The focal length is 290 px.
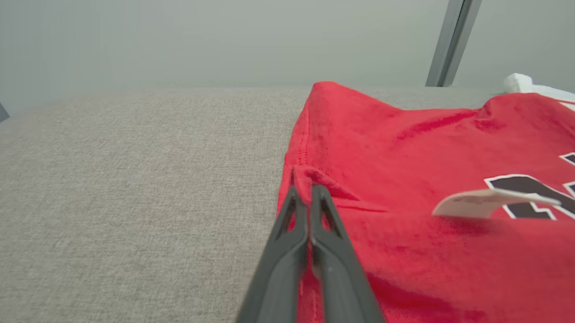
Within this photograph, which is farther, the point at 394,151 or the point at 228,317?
the point at 394,151

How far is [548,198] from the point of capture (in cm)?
16.5

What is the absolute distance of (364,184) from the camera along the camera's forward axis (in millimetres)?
179

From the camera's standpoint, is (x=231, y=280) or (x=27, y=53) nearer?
(x=231, y=280)

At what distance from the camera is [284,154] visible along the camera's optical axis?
22.3 cm

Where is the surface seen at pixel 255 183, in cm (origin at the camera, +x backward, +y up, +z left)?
(-20.0, -1.5, 2.1)

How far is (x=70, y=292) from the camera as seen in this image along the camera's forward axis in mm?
147

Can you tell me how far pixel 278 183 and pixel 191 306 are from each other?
0.09 meters

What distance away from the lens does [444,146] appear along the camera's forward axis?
0.22 metres

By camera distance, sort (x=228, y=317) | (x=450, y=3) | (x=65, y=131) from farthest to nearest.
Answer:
(x=450, y=3) → (x=65, y=131) → (x=228, y=317)

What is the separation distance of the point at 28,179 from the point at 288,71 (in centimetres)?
47.1

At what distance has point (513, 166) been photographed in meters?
0.19

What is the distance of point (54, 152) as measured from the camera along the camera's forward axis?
252 mm

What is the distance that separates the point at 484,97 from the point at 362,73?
32.4 cm

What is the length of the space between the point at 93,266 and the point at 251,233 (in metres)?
0.08

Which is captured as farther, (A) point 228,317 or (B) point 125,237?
(B) point 125,237

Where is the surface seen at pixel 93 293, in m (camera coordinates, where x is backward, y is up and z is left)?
(-0.146, -0.065, 0.095)

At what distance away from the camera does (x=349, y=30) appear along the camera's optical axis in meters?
0.55

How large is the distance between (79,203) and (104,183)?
21mm

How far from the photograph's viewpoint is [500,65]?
0.58 meters

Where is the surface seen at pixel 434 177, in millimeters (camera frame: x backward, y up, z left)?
(-189, -11, -101)

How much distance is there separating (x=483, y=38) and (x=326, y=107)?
1.753ft

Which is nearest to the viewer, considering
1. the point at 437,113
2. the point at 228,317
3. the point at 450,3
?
the point at 228,317
